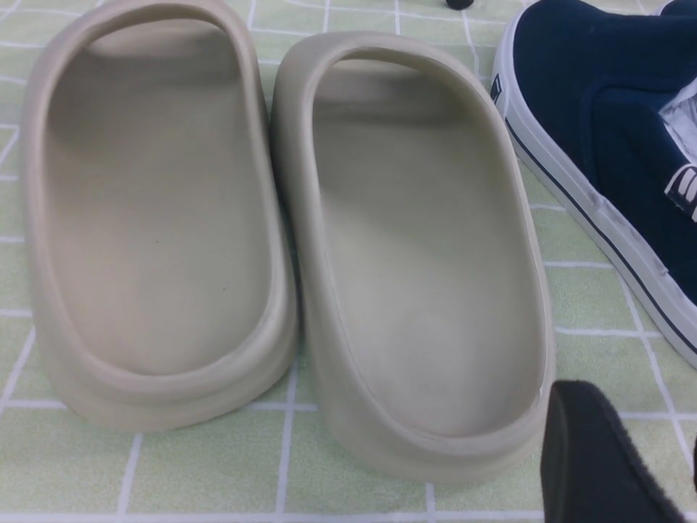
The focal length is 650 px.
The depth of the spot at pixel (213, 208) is 30.1 cm.
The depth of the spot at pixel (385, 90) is 34.6 cm.
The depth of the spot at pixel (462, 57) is 46.5 cm.
